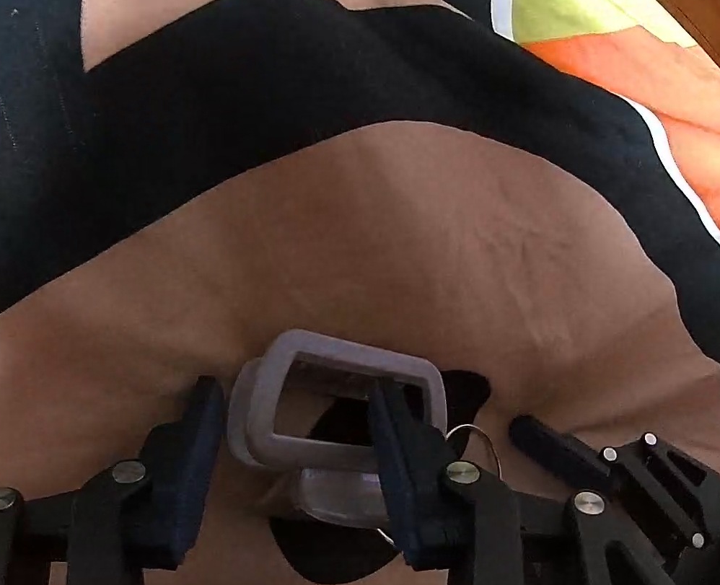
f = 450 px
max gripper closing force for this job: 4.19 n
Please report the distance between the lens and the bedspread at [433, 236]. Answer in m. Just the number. 0.143
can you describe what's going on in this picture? black gripper fingers are positioned around a pale, hollow plastic object resting on brown fabric with bold black shapes, with some orange and yellow-green fabric in the top right corner.
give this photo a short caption gripper reaching around a plastic object on patterned fabric
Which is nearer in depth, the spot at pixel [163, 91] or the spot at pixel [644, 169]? spot at pixel [163, 91]
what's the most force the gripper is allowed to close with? the closing force is capped at 4.19 n.
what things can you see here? a pale plastic frame-like object, a thin metal ring, black gripper fingers, and fabric in brown, black, orange and yellow-green.
